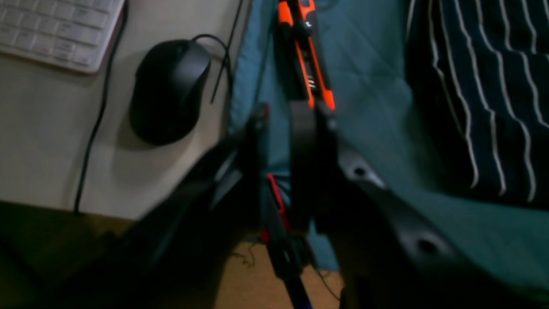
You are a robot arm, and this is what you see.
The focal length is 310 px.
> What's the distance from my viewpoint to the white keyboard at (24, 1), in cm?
32.0 cm.
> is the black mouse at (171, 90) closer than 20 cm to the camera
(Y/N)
N.
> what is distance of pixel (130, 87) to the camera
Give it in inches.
12.2 in.
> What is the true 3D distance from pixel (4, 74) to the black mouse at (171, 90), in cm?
18.6 cm.
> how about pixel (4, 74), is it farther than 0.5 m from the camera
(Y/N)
N.
